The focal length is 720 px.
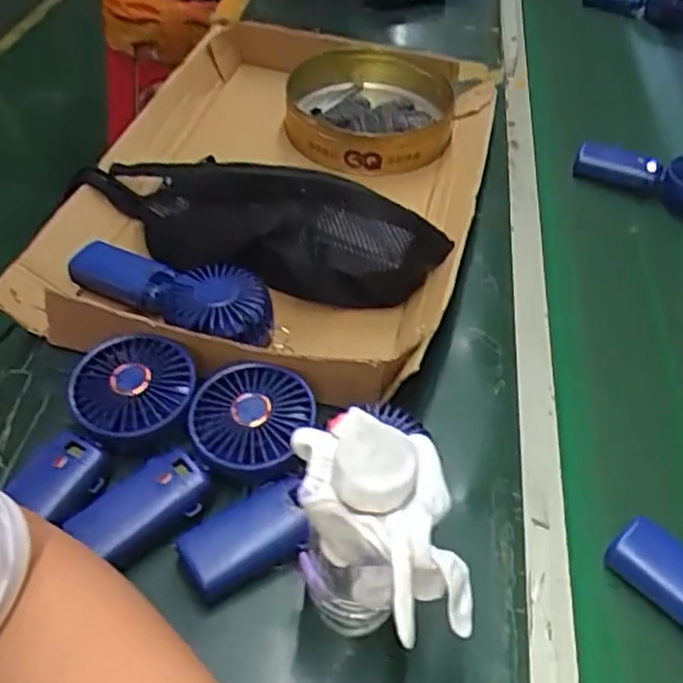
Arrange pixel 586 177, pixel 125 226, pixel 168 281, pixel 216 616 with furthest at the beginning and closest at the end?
pixel 586 177 > pixel 125 226 > pixel 168 281 > pixel 216 616

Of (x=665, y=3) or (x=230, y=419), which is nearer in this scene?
(x=230, y=419)

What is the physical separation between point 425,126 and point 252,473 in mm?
457

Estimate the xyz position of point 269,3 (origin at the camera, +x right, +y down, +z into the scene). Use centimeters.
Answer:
(-9.7, -45.8, 97.3)

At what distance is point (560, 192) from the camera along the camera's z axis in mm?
798

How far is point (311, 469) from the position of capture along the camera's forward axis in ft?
1.23

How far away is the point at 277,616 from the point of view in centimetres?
46.9

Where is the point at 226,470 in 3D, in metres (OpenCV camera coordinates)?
(-0.077, 0.087, 0.483)

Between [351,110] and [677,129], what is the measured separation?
77.6 centimetres

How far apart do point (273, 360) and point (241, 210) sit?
5.74 inches

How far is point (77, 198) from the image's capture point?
65.5 cm

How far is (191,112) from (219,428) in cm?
52.1

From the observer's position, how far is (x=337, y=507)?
35.2 centimetres

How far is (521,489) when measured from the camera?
1.695ft

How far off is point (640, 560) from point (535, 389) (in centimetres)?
15.4

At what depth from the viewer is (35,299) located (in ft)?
1.89

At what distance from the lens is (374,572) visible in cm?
37.1

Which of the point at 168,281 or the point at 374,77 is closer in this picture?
the point at 168,281

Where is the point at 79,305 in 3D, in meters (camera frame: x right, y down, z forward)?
(-0.195, -0.027, 0.536)

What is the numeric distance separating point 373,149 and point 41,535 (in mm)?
488

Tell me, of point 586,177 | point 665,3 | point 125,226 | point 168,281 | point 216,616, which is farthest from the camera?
point 665,3

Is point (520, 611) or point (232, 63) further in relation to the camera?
point (232, 63)

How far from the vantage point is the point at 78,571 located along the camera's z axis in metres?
0.39
